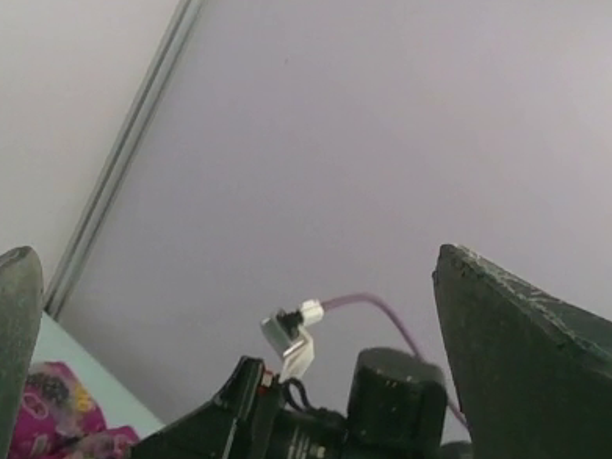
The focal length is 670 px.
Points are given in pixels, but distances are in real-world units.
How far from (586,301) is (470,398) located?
0.751m

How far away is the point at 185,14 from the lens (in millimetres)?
1025

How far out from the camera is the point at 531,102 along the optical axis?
0.843m

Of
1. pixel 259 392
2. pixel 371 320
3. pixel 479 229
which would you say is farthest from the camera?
pixel 371 320

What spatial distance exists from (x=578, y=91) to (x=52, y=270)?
2.737ft

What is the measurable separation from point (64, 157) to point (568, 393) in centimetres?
99.1

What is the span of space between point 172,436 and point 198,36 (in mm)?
700

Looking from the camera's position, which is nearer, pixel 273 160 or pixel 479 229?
pixel 479 229

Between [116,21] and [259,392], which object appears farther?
[116,21]

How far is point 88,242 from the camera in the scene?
1.111m

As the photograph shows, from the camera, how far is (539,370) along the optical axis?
10.2 cm

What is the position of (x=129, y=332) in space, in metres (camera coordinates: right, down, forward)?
(-0.292, 0.169, 1.094)

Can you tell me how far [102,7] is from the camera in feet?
2.925

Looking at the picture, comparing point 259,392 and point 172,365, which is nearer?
point 259,392

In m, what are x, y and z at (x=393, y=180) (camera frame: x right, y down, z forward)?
(0.114, -0.066, 0.910)

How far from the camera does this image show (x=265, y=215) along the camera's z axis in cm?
98.8

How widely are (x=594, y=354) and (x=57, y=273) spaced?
1.126 m

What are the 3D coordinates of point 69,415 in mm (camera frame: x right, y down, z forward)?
(-295, 231, 829)

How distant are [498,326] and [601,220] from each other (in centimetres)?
76.3

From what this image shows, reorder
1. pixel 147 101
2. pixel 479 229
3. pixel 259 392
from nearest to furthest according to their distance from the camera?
pixel 259 392 < pixel 479 229 < pixel 147 101

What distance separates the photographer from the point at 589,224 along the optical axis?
0.819 m

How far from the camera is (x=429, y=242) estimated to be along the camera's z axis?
0.892 m

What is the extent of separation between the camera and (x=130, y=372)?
1090 mm
